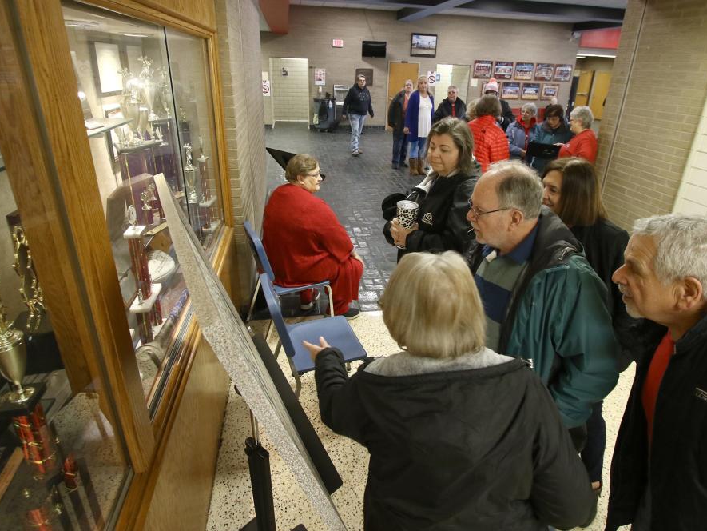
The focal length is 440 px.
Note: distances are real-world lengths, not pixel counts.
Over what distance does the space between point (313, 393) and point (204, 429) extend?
0.88 metres

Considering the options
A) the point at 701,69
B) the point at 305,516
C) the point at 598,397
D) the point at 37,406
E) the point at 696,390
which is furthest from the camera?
the point at 701,69

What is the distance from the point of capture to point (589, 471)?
2.08 metres

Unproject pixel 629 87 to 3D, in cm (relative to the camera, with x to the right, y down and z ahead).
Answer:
(301, -194, 491)

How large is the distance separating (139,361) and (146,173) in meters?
0.91

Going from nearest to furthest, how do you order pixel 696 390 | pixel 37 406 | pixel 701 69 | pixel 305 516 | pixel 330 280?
1. pixel 37 406
2. pixel 696 390
3. pixel 305 516
4. pixel 330 280
5. pixel 701 69

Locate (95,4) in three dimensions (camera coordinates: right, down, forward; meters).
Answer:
(-0.71, -0.71, 1.20)

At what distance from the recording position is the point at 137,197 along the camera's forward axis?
184 cm

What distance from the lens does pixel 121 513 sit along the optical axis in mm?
1149

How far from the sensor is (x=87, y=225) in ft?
3.29

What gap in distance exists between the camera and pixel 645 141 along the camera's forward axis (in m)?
4.72

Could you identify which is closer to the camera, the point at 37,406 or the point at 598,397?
the point at 37,406

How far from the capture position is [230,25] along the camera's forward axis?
9.76 ft

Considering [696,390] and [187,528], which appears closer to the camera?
[696,390]

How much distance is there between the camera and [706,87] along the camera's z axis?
13.4 ft

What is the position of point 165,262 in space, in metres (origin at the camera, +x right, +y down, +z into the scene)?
(-0.86, -0.01, 2.03)

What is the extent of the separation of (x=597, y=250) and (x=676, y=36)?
3.76 metres

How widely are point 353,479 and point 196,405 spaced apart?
0.92 m

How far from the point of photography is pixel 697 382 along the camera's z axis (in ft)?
3.88

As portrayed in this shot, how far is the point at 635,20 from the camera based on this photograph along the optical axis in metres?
4.78

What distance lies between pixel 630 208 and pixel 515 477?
16.0ft

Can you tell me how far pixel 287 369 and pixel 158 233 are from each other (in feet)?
4.98

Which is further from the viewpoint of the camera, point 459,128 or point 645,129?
point 645,129
